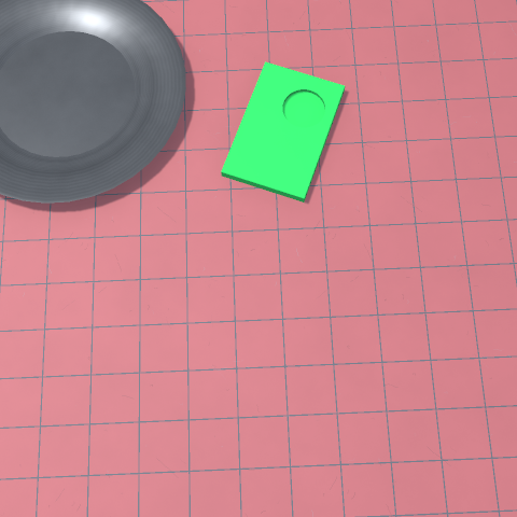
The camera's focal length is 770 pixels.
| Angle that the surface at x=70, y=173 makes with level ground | 12° |
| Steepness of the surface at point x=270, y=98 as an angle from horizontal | 0° |
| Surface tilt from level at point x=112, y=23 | 16° |
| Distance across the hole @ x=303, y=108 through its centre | 0.037 metres |
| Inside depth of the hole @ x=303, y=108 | 0.004 metres |
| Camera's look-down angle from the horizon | 72° |
